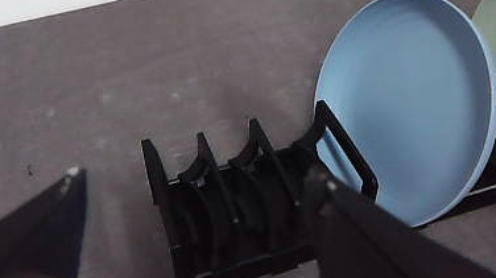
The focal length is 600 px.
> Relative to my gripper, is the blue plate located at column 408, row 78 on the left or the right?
That's right.
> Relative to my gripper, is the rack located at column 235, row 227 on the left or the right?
That's right.
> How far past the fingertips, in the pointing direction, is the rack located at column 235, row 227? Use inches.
About 12.9 in.
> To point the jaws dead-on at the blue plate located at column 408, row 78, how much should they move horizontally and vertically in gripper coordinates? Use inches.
The gripper should go 7.4 in right and 4.9 in down.
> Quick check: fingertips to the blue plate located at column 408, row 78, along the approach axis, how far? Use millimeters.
383 mm or so.
